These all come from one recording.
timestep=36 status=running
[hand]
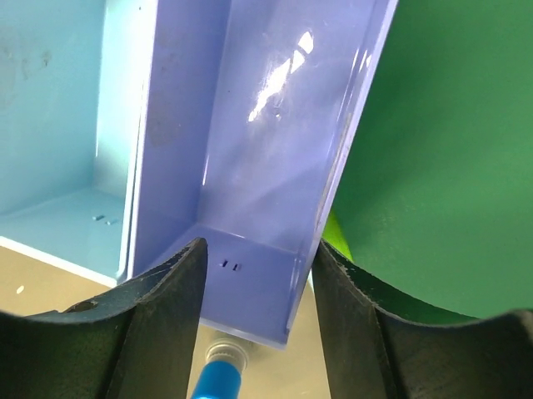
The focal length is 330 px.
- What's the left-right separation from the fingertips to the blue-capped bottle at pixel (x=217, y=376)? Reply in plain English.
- From here, 2.7 cm left.
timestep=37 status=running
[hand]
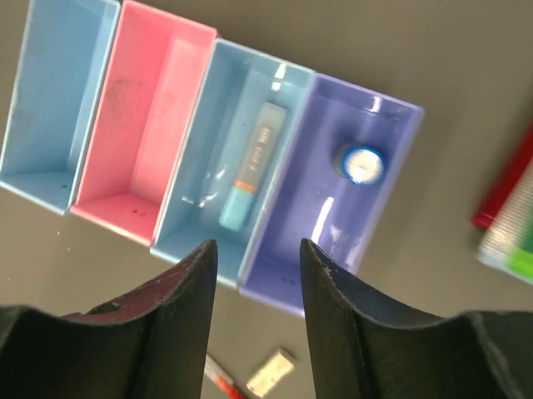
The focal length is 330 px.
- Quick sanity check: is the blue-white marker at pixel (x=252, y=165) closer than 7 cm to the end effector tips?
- no
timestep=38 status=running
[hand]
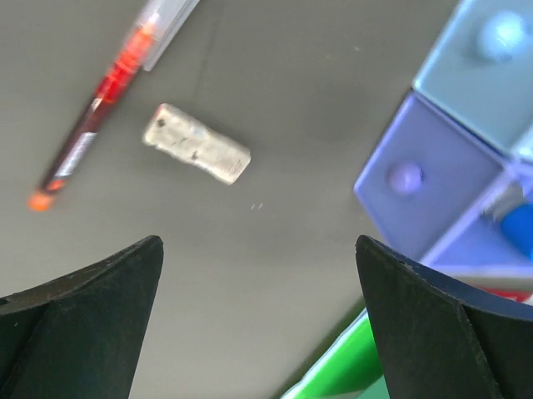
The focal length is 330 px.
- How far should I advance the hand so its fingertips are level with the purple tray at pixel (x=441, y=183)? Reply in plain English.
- 3.1 cm or so.
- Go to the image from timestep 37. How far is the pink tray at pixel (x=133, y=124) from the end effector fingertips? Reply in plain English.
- Distance is 20.9 cm.
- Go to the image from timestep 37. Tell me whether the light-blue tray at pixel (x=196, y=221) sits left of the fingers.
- yes
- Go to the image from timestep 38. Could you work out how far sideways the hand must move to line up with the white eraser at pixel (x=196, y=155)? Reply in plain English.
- 3.2 cm left, roughly.
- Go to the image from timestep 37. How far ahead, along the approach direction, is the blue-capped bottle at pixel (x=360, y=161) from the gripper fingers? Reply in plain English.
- The blue-capped bottle at pixel (x=360, y=161) is 8.7 cm ahead.
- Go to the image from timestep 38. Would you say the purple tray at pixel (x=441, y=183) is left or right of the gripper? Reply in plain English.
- The answer is right.
